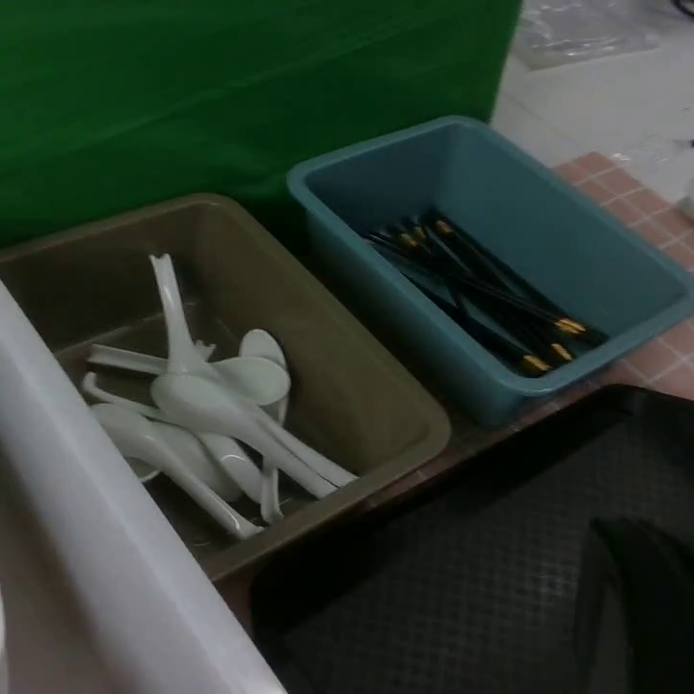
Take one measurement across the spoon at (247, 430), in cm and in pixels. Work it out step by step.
True span ~ 12.4 cm
Edges: (154, 381), (307, 462)
Span in pixels = sqrt((307 - 154)**2 + (462 - 381)**2) = 173 px
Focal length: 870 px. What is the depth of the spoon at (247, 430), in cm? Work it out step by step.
Depth = focal length * true span / span in pixels = 870 * 12.4 / 173 = 62.4 cm
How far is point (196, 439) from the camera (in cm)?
61.4
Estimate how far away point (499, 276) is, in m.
0.83
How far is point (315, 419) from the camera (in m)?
0.67
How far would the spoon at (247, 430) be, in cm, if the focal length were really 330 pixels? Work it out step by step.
Depth = focal length * true span / span in pixels = 330 * 12.4 / 173 = 23.7 cm
